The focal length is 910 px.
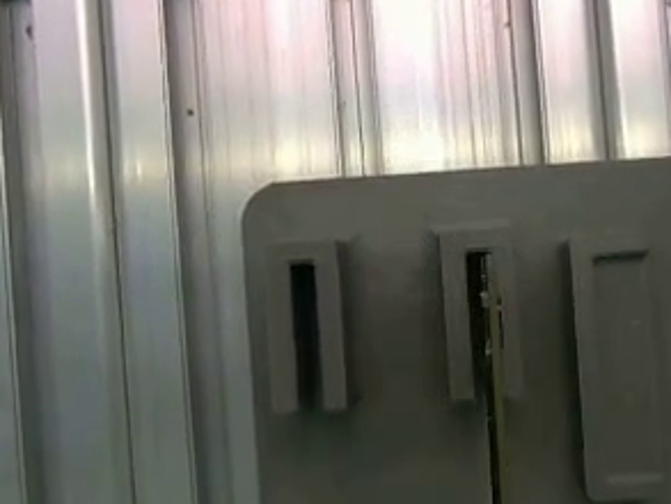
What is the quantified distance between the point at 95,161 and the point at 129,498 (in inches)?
3.15

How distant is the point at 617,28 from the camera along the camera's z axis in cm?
21.1

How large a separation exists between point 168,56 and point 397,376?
0.095m

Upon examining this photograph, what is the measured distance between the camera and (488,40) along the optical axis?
0.215 m

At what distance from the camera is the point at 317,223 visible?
21.0 cm

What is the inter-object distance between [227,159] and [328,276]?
4.8cm

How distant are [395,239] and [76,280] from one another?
77 millimetres

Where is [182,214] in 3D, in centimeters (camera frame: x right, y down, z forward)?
(-3.6, -0.9, 22.3)

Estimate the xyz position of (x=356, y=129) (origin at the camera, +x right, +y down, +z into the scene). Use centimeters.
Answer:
(0.5, -3.0, 22.0)

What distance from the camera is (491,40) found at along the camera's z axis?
0.215 m

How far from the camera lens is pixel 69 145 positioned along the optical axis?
22.5cm

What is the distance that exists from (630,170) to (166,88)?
0.365 ft

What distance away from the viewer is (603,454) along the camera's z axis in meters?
0.192

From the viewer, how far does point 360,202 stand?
209 millimetres

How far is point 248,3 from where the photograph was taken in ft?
0.725

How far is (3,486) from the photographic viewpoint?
0.223 m

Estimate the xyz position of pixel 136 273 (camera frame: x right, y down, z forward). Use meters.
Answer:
(-0.047, 0.005, 0.223)

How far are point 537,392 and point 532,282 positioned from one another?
25 millimetres

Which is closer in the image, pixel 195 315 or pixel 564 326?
pixel 564 326

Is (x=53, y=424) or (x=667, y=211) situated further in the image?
(x=53, y=424)
